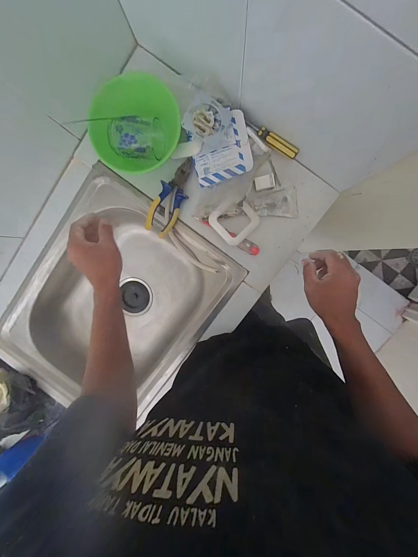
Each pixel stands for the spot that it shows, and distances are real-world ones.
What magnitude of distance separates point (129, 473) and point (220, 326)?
365 mm

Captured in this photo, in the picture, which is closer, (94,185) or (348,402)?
(348,402)

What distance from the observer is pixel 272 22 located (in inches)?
14.47

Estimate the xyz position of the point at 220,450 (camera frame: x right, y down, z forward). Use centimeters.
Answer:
(0.8, 12.4, 16.8)

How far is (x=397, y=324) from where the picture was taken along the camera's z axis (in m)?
1.294

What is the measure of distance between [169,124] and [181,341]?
0.451 meters

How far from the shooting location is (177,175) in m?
0.462

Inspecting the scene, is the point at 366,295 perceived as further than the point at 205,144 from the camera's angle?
Yes

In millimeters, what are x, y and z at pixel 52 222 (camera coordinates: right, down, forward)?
(-352, -127, 524)

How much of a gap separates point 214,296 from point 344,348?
10.13 inches

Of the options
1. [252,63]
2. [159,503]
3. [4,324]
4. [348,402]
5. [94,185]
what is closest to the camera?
[159,503]

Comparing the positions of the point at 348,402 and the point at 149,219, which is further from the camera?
the point at 149,219

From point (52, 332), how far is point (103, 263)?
35.4cm

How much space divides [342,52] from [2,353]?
0.910m

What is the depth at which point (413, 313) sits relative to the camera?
48.38 inches

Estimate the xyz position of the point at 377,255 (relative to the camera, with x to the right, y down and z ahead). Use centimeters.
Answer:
(96.5, -12.9, 133.4)

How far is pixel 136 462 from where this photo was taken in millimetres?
165

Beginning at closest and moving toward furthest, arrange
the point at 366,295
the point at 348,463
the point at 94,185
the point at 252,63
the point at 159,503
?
the point at 159,503 → the point at 348,463 → the point at 252,63 → the point at 94,185 → the point at 366,295

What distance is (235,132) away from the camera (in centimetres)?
42.3

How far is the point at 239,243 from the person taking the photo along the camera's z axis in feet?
1.543

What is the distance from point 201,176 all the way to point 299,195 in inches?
7.86

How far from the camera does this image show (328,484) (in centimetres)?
32.1

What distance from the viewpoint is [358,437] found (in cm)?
33.2
